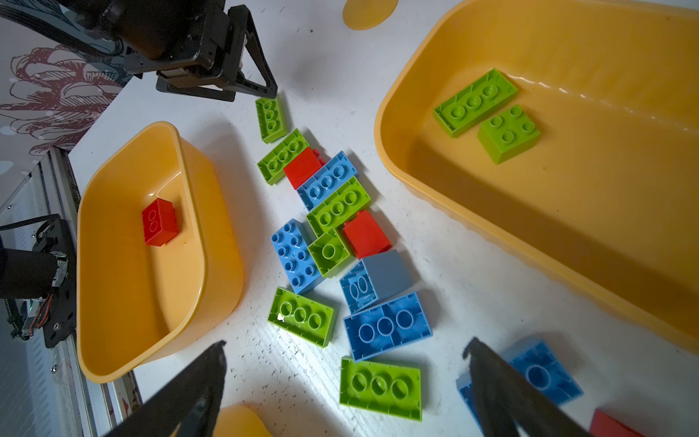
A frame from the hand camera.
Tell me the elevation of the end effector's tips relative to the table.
approx. 12.8 cm
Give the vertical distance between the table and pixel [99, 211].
approx. 5.7 cm
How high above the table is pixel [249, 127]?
approx. 0.0 cm
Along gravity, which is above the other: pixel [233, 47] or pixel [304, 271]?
pixel [233, 47]
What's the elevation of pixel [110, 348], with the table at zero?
approx. 5.1 cm
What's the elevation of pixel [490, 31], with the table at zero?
approx. 4.0 cm
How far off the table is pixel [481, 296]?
approx. 0.0 cm
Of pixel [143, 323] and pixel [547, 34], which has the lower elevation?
pixel [143, 323]
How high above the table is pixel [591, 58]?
approx. 3.4 cm
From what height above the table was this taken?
approx. 22.7 cm
